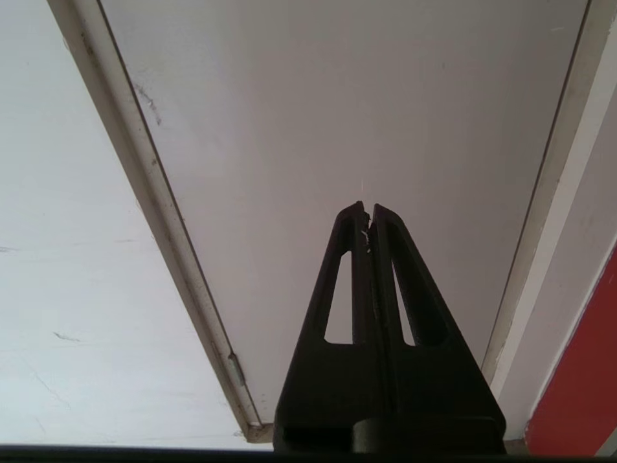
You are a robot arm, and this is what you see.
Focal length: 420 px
the spot at pixel (x=498, y=217) compared to the spot at pixel (x=511, y=97), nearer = the spot at pixel (x=511, y=97)
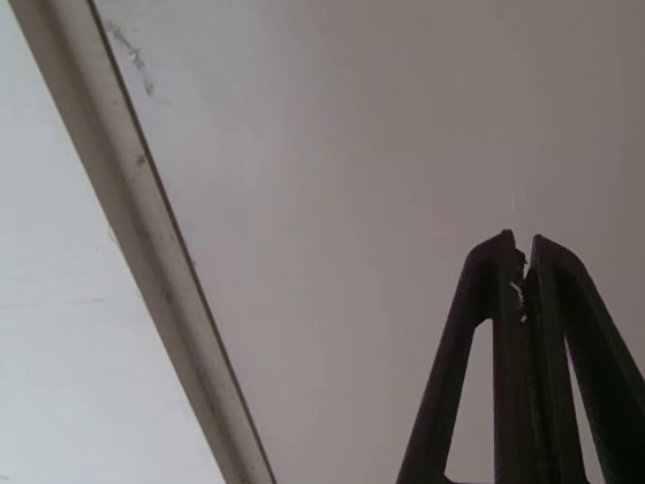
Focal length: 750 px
the spot at pixel (x=585, y=9) compared to the spot at pixel (x=243, y=249), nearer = the spot at pixel (x=585, y=9)
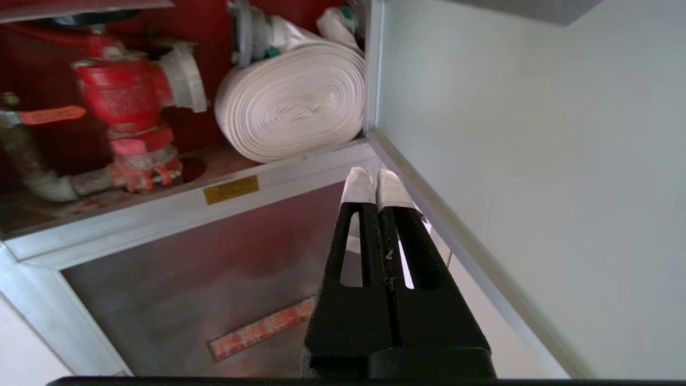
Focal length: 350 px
the spot at pixel (x=174, y=92) compared to the spot at pixel (x=307, y=185), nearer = the spot at pixel (x=174, y=92)
